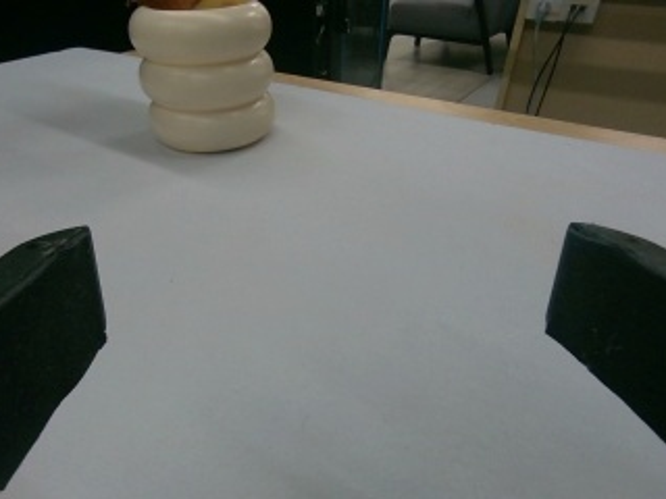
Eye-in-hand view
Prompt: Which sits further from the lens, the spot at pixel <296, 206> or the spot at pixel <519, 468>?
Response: spot at pixel <296, 206>

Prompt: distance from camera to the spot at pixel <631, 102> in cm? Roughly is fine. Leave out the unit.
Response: 131

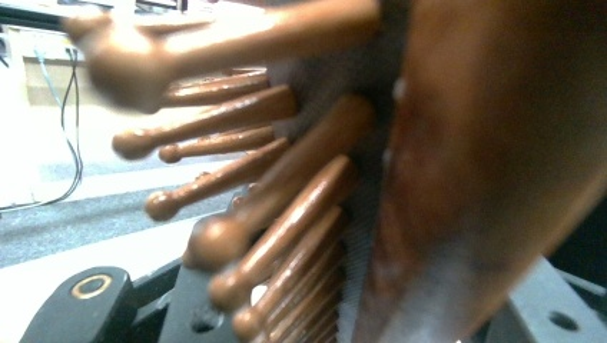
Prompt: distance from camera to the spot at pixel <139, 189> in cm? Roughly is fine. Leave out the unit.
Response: 152

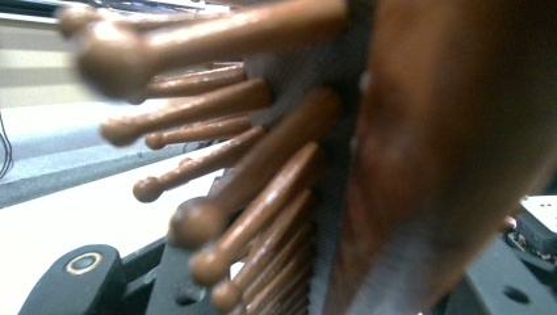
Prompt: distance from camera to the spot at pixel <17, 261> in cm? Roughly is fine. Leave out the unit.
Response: 30

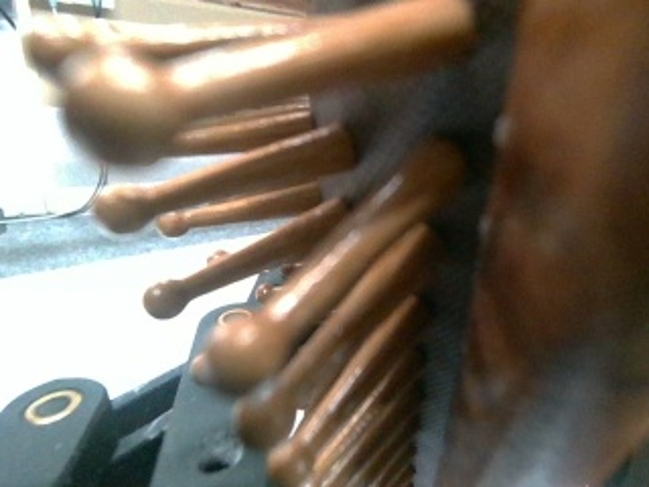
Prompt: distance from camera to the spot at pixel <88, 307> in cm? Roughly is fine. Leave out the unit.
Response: 30

